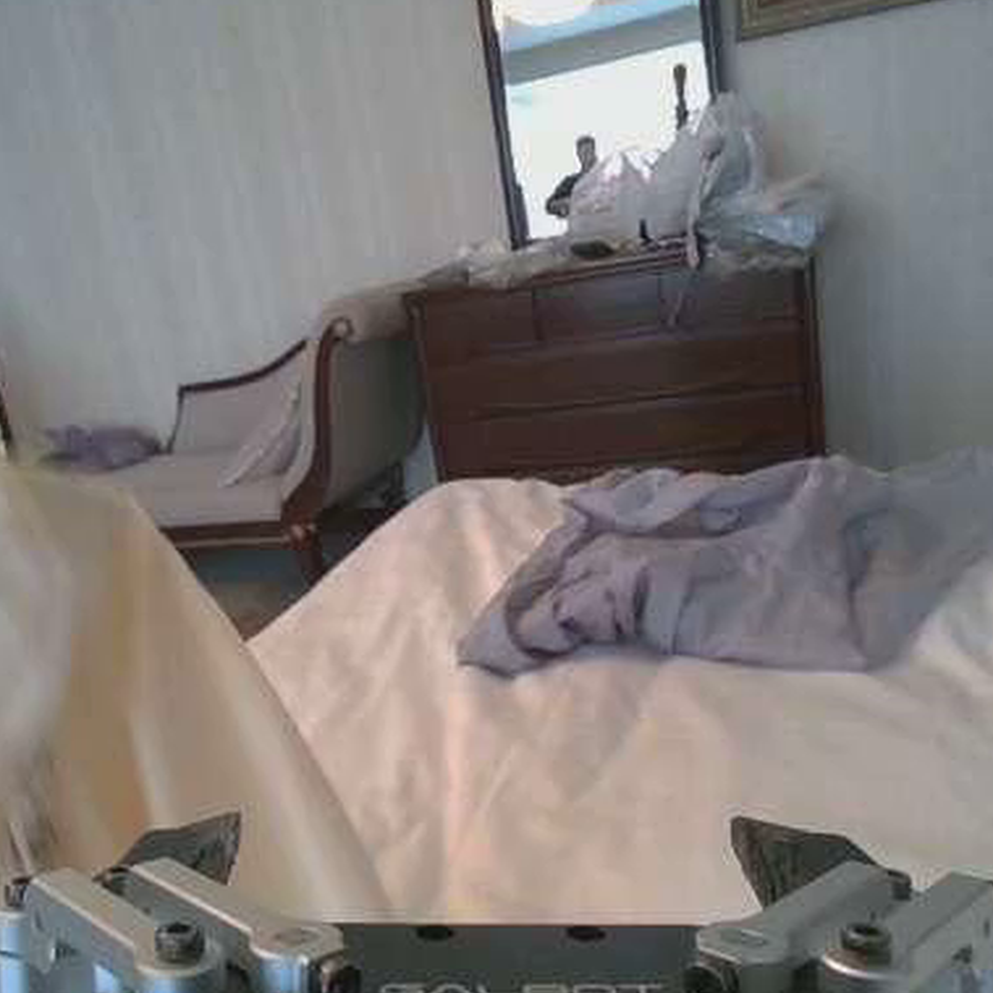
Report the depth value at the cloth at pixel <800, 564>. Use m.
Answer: Roughly 0.963 metres.
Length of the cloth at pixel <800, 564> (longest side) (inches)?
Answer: About 18.4 inches, I think.
